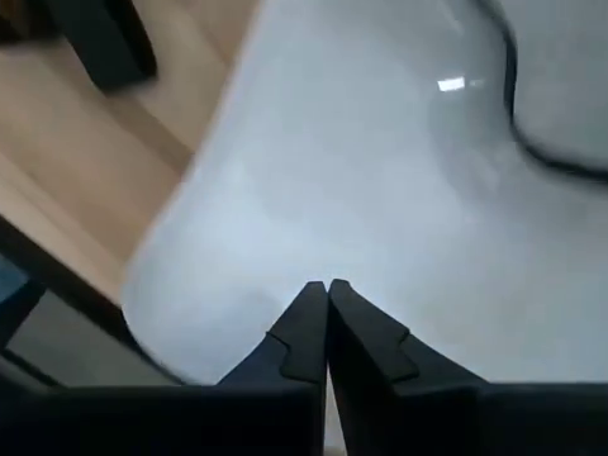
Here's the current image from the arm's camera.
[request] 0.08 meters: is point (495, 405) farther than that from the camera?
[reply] No
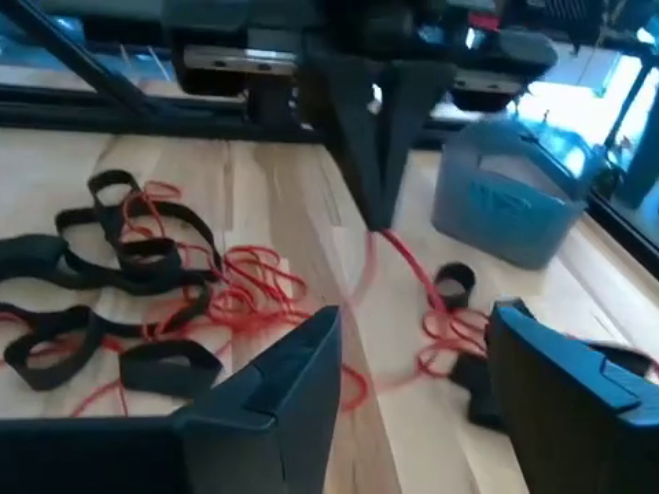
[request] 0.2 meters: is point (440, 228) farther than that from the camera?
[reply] Yes
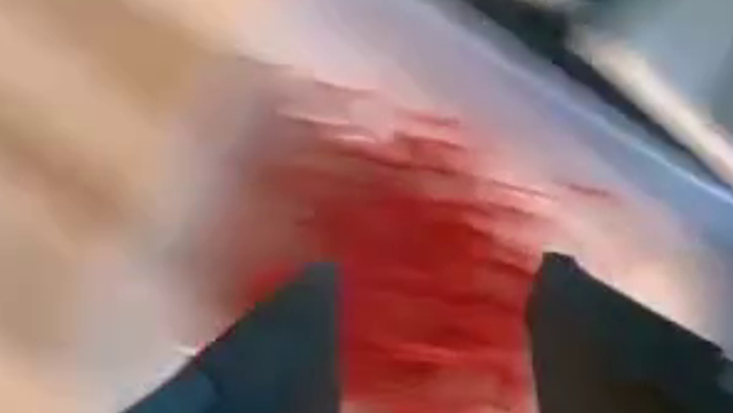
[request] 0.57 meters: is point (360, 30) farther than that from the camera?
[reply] No
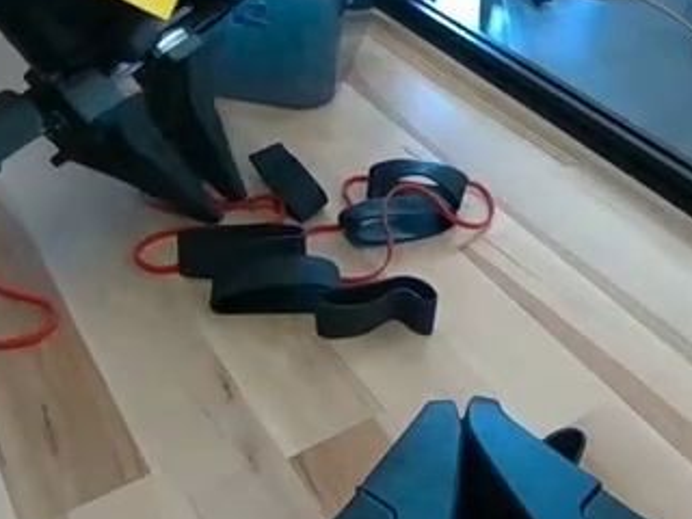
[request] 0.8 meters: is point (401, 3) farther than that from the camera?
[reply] No
